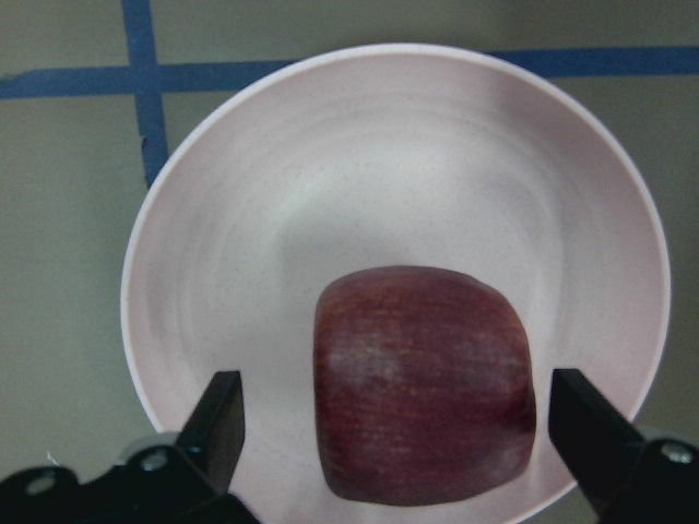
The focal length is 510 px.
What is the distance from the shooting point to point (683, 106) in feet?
0.623

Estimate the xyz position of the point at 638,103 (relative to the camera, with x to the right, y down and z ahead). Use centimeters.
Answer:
(10.4, -5.8, 18.9)

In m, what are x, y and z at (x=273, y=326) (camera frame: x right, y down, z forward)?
(-0.035, 0.027, 0.209)

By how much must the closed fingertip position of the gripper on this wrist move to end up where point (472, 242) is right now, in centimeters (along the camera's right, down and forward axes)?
(3.3, -4.5, 4.1)

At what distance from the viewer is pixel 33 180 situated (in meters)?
0.196

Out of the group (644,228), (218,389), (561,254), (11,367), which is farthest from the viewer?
(11,367)

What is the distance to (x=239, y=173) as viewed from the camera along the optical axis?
183 millimetres

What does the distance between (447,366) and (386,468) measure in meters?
0.031

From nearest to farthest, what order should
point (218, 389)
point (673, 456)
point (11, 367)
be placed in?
point (673, 456), point (218, 389), point (11, 367)

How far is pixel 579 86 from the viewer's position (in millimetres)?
187

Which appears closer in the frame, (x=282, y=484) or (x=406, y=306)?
(x=406, y=306)

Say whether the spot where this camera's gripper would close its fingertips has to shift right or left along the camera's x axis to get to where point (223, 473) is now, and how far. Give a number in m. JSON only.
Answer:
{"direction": "left", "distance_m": 0.044}

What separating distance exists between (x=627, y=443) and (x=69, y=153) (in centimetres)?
20.3

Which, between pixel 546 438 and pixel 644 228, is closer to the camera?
pixel 644 228

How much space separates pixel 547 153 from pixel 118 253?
0.168 m

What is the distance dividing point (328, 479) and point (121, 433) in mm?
131

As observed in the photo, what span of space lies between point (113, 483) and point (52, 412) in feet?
0.531

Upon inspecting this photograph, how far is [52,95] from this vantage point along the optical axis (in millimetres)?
186

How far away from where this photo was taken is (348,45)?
0.183m

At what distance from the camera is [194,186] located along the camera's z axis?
0.579 ft

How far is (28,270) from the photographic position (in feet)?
0.677

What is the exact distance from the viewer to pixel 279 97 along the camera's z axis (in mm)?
165

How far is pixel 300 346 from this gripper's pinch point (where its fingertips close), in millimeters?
64

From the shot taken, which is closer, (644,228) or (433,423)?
(433,423)

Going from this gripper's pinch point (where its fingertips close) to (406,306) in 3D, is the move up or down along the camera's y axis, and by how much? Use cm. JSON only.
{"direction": "up", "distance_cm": 2.6}

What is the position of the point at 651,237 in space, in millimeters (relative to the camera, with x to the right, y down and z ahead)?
(102, -8, 177)

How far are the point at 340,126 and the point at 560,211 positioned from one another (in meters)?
0.088
